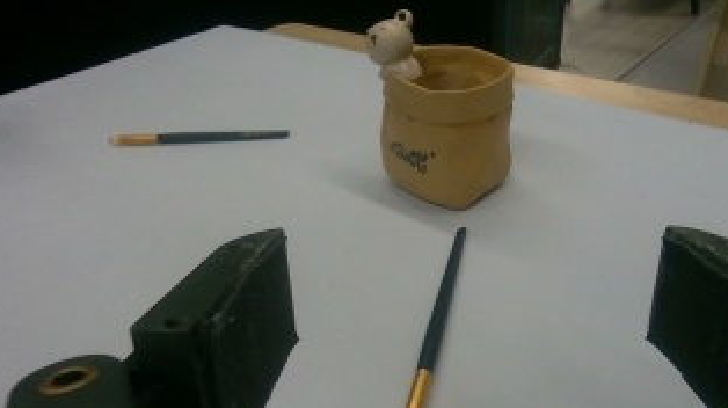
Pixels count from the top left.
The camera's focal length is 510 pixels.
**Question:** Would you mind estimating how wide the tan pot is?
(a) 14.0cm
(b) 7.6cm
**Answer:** (b)

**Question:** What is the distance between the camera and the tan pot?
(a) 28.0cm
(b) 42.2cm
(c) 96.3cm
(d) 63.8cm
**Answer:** (a)

